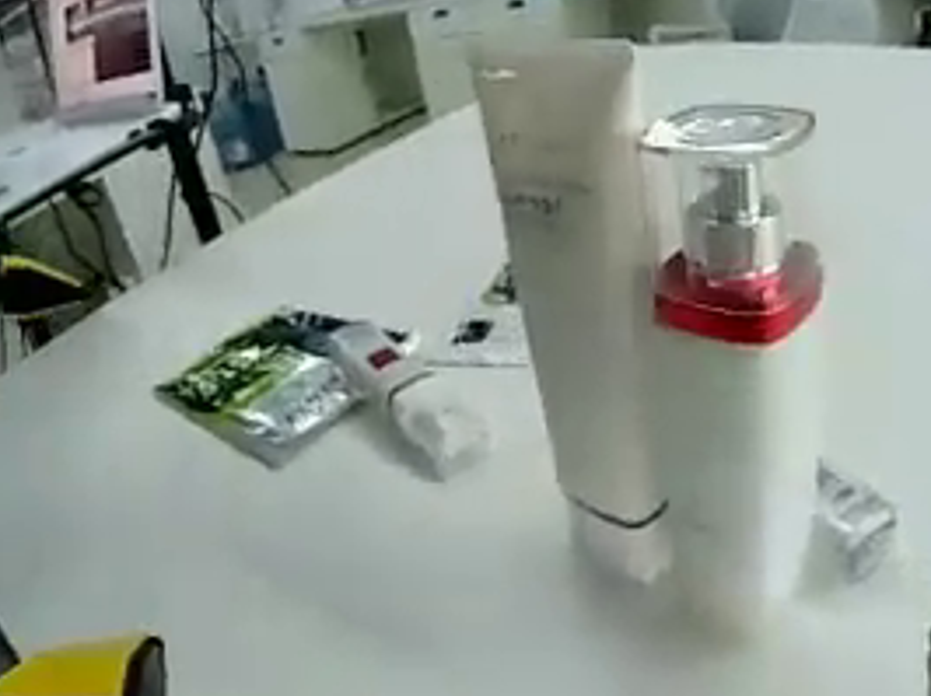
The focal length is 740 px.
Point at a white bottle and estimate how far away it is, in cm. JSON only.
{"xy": [740, 281], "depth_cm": 17.4}
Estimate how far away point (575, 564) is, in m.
0.275
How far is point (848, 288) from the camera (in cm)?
41.5
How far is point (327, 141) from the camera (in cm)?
382.8
